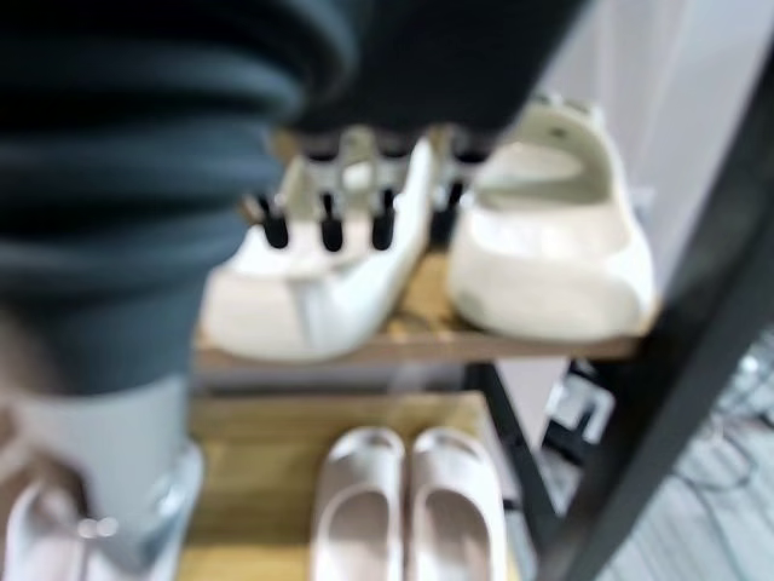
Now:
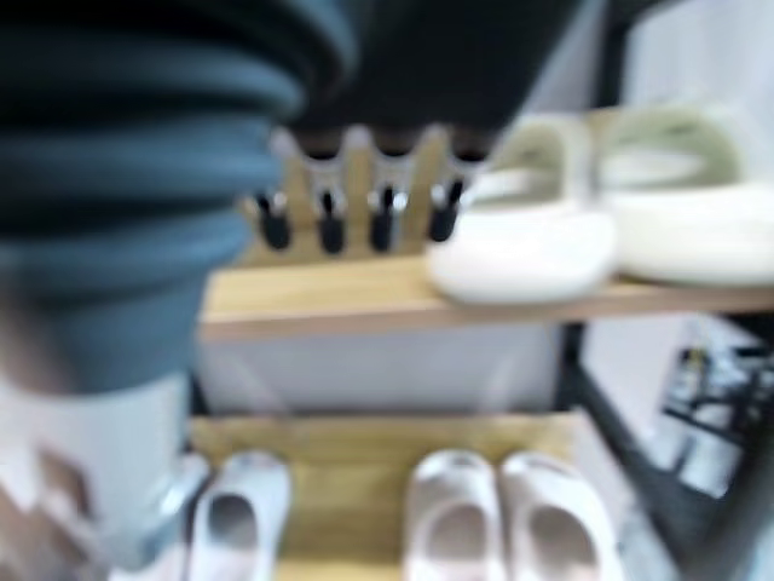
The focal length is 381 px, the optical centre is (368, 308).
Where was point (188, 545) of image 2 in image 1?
hidden
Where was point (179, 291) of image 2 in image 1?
on the gripper
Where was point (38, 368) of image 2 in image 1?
on the gripper
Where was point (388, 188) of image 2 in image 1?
on the gripper
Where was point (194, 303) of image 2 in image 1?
on the gripper
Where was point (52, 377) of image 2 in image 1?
on the gripper
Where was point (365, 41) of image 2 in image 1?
on the gripper
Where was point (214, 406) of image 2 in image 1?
hidden
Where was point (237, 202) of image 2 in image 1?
on the gripper
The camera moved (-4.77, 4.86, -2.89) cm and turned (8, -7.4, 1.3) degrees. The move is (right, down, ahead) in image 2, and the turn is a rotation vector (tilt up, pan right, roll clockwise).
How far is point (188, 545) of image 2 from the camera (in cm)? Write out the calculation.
Same point in image 1: hidden, so can't triangulate
Estimated depth ≈ 48.7 cm
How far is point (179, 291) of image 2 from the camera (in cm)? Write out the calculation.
Same point in image 1: it moves with the camera, so can't triangulate
Estimated depth ≈ 6.5 cm
